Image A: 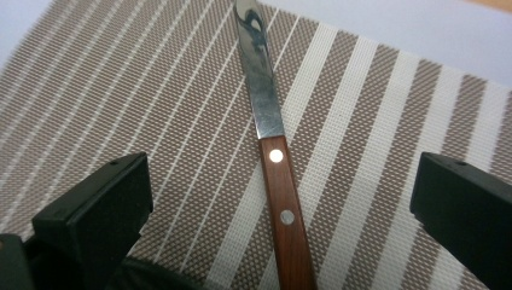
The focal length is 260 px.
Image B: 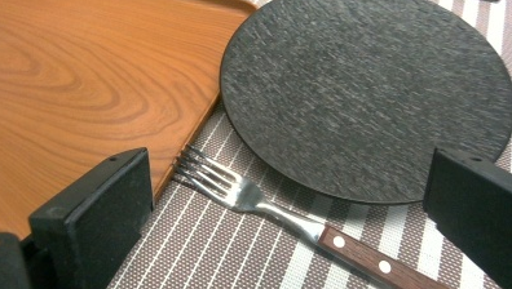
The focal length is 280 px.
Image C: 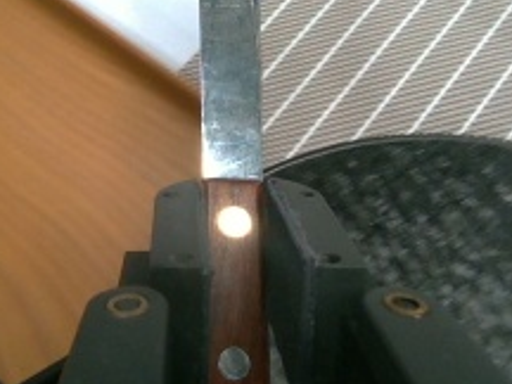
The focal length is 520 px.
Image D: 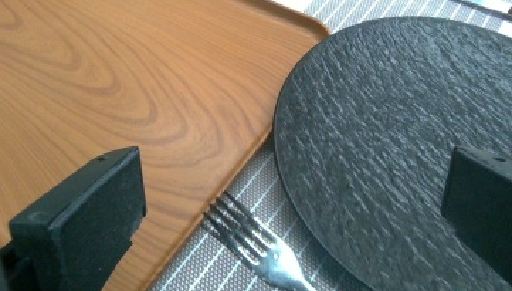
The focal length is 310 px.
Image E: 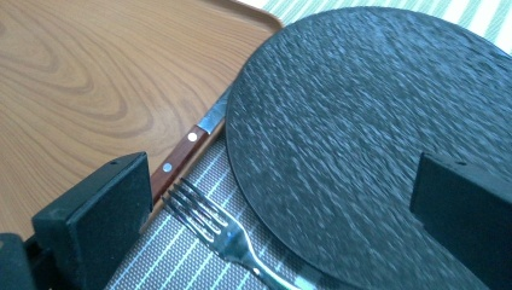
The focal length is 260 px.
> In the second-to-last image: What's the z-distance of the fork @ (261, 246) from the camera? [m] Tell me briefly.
Somewhere near 0.180 m.
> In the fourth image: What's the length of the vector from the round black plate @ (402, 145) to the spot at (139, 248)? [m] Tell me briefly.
It's about 0.171 m.
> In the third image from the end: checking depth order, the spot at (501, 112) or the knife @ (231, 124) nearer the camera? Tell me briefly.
Going with the knife @ (231, 124).
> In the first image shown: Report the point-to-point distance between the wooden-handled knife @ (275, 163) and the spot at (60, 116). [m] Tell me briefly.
The distance is about 0.116 m.
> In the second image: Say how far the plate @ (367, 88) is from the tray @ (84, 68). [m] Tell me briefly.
Around 0.244 m, point to point.
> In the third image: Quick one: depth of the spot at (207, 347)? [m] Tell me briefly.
Depth: 0.077 m.
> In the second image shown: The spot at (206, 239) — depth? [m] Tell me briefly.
0.178 m from the camera.
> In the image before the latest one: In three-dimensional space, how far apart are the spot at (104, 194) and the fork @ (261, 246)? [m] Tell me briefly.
Roughly 0.124 m in a straight line.
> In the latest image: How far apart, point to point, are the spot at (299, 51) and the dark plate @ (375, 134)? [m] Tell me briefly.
My estimate is 0.086 m.
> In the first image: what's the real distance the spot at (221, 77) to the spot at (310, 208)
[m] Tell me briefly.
I get 0.080 m.
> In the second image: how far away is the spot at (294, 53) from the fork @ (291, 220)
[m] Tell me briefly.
The distance is about 0.134 m.
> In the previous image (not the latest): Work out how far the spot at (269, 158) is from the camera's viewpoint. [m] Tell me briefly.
0.208 m or so.
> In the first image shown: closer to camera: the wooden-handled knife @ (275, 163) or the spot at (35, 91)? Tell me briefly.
The wooden-handled knife @ (275, 163), I think.
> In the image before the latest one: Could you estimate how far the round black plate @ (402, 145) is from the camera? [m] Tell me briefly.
I'd say 0.192 m.
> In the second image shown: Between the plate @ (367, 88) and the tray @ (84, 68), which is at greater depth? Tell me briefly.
It would be the tray.
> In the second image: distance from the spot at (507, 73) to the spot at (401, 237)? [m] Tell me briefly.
Roughly 0.144 m.
